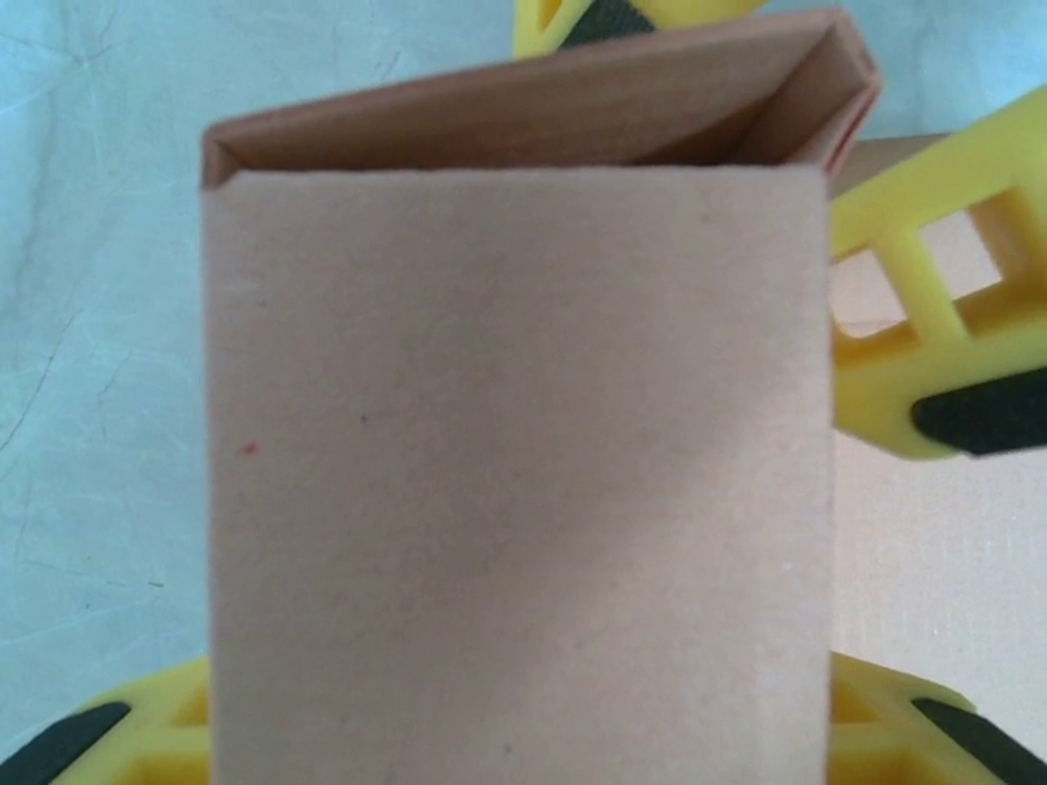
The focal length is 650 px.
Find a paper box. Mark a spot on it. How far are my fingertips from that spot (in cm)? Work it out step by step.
Where the fingertips would meet: at (519, 637), depth ≈ 9.3 cm
Paper box: at (517, 326), depth ≈ 3.8 cm
Ahead = object depth - fingertip depth = 3.8 - 9.3 = -5.5 cm
Right of the fingertips ≈ -0.1 cm
Down from the fingertips ≈ -3.9 cm
Distance = √(ahead² + right² + down²) = √((-5.5)² + (-0.1)² + (-3.9)²) = 6.7 cm
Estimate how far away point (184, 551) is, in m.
0.14
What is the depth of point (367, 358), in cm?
3.8
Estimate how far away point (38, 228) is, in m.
0.15
